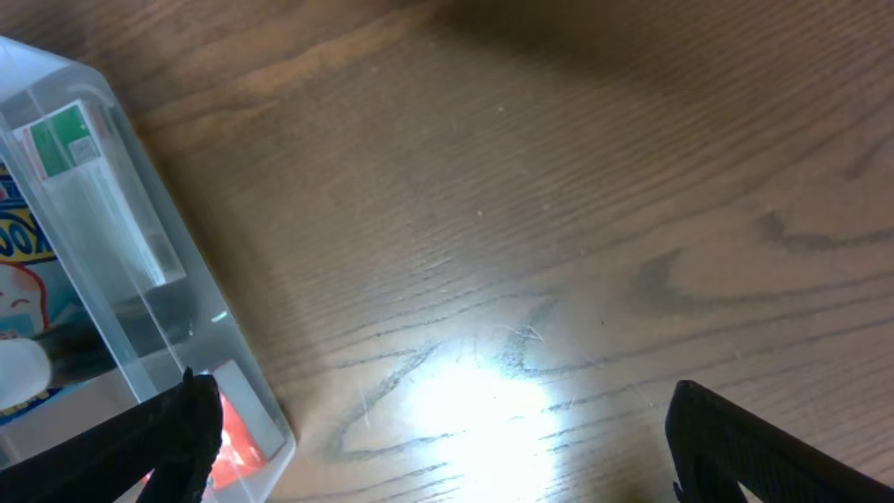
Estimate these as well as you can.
jaw tips to the container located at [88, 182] forward along the tool axis: 0.189 meters
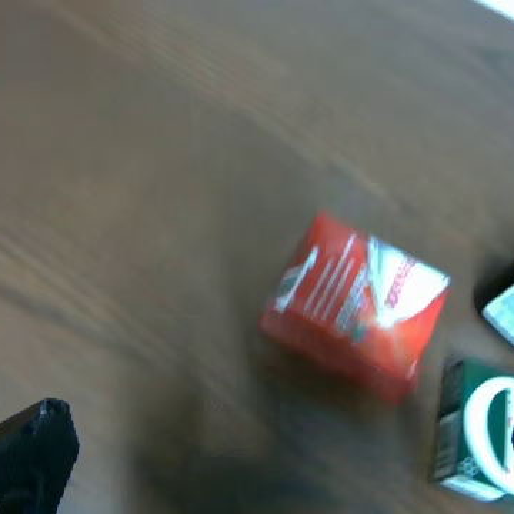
jaw tips to the green box located at [459, 473] forward along the tool axis: 0.079 meters
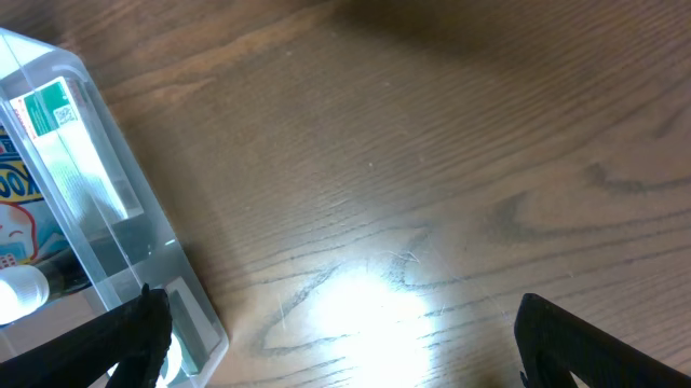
jaw tips to the bottle located at [35, 285] forward along the tool axis: 0.094 meters
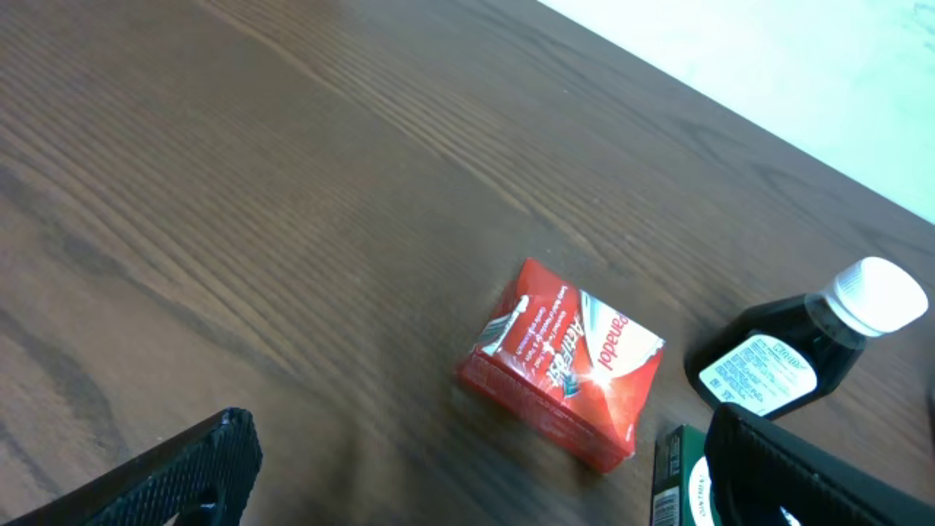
jaw tips to the bottle forward along the tool axis: 0.115 meters
